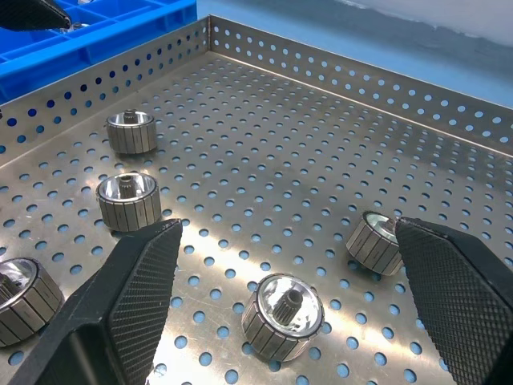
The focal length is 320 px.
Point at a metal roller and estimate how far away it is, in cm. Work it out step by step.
Location: (129, 196)
Endpoints: (101, 209), (158, 194)
Size in pixels = sqrt((158 - 101)^2 + (209 - 194)^2) = 59 px
Actual size: about 3.6 cm
Distance = focal length * actual size / size in pixels = 320 * 3.6 / 59 = 19.5 cm
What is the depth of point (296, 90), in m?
0.375
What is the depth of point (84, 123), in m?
0.295
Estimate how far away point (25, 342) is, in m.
0.157
